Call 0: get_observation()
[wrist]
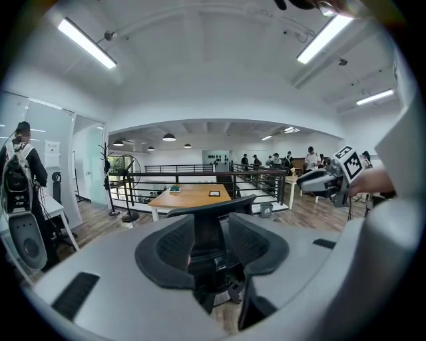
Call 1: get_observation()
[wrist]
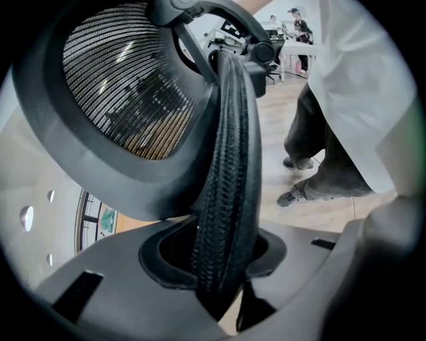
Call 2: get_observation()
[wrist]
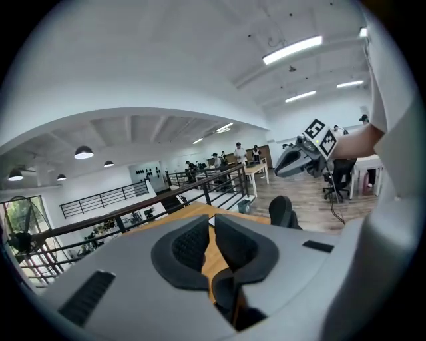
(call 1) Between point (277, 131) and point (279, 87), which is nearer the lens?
That would be point (277, 131).
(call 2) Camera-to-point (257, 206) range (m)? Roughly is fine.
Roughly 2.2 meters.
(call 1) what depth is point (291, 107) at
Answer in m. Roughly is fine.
Depth: 1.2 meters.
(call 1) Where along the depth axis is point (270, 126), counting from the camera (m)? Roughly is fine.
Somewhere near 1.2 meters.
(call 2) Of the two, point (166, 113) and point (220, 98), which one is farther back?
Point (220, 98) is further.
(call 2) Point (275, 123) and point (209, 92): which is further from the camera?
The more distant is point (275, 123).
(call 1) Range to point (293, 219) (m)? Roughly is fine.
0.7 meters, roughly.
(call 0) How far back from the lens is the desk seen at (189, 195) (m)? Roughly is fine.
Looks like 1.4 meters.
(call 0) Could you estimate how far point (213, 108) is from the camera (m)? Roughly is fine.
I'd say 2.0 meters.
